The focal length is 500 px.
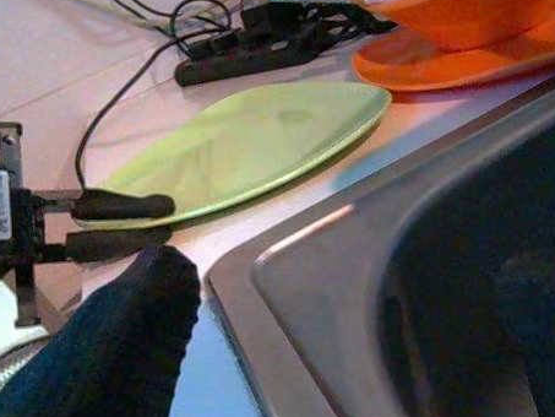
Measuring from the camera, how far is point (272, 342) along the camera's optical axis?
0.184 metres

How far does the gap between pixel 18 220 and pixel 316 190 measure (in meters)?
0.149

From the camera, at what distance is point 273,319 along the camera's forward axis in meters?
0.196

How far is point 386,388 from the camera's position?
150 mm

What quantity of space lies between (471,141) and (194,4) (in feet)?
2.060

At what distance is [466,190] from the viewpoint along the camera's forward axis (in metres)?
0.246

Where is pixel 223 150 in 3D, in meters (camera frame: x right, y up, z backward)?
(-0.042, 0.046, -0.400)

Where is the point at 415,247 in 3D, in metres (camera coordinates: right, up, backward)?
(0.065, -0.018, -0.226)

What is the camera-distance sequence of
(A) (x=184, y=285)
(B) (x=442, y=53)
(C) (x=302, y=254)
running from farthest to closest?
(B) (x=442, y=53)
(C) (x=302, y=254)
(A) (x=184, y=285)

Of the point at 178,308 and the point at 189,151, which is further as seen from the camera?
the point at 189,151

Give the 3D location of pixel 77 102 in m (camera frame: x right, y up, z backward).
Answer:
(-0.301, 0.160, -0.781)

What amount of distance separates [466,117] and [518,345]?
22.9 centimetres

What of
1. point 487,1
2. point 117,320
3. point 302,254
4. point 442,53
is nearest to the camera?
point 117,320

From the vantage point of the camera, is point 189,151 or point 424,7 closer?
point 424,7

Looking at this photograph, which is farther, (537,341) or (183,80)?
(183,80)

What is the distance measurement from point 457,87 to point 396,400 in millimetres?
246

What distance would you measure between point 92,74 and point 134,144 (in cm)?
25.5

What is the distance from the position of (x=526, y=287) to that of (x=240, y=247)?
0.183 meters

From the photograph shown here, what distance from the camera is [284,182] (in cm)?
28.8

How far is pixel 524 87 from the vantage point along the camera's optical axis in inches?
11.48

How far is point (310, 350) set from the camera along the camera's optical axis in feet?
0.570

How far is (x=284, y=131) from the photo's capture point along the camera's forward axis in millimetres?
372

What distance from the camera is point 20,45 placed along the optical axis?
0.734 metres
